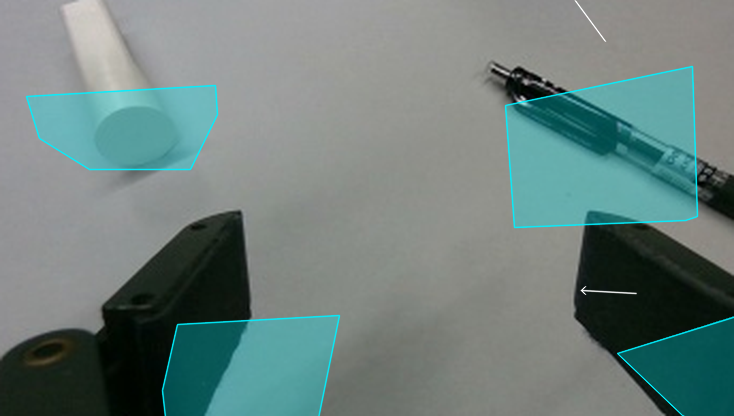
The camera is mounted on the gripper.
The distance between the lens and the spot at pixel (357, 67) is 20.8 cm.
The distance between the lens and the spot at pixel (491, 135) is 18.4 cm.
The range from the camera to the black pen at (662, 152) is 16.4 cm.
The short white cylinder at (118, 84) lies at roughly 17.0 cm from the camera.
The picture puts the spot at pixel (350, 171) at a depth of 17.4 cm.
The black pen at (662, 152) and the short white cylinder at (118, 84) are 19.9 cm apart.
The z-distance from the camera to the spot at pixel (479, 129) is 18.6 cm.
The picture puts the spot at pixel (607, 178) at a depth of 17.1 cm.
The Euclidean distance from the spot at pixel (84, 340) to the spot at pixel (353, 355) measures 8.3 cm.
